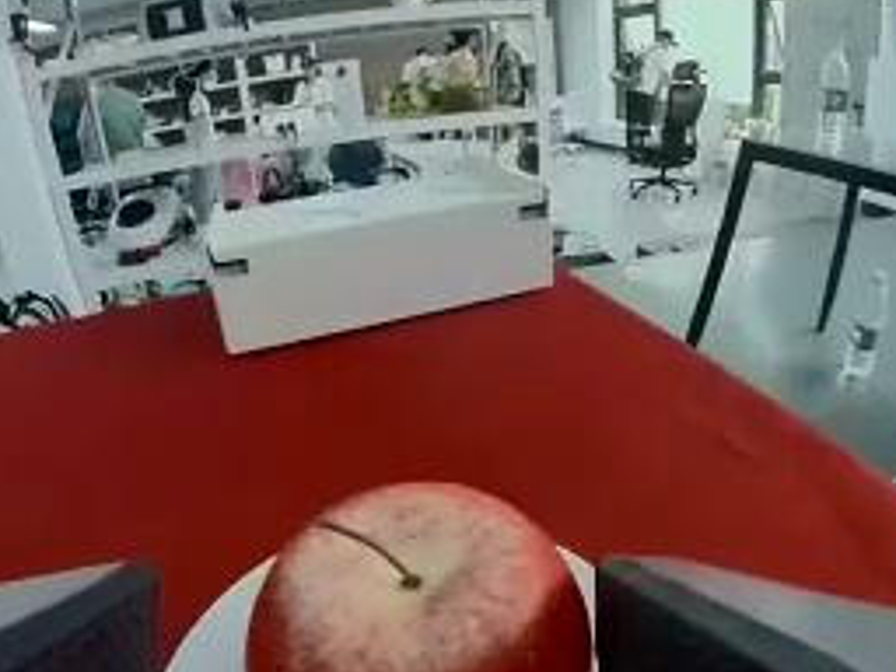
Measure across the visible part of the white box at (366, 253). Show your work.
Actual span ~ 24.4 cm
Endpoints: (211, 285), (548, 217)
Span in pixels = sqrt((548 - 211)**2 + (285 - 217)**2) = 344 px
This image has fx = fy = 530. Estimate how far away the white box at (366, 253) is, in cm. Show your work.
Distance = focal length * actual span / span in pixels = 530 * 24.4 / 344 = 37.6 cm
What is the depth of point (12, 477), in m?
0.259
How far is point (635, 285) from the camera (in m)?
2.195
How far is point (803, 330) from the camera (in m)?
1.616
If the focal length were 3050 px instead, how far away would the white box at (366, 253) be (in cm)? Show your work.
Distance = focal length * actual span / span in pixels = 3050 * 24.4 / 344 = 216.3 cm
